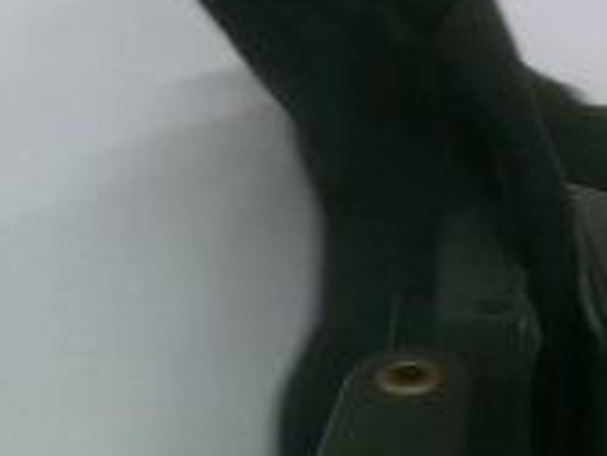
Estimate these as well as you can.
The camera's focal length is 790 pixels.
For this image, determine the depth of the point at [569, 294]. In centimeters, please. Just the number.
8.7
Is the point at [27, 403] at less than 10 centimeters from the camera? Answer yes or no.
no
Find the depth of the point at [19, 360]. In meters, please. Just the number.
0.179
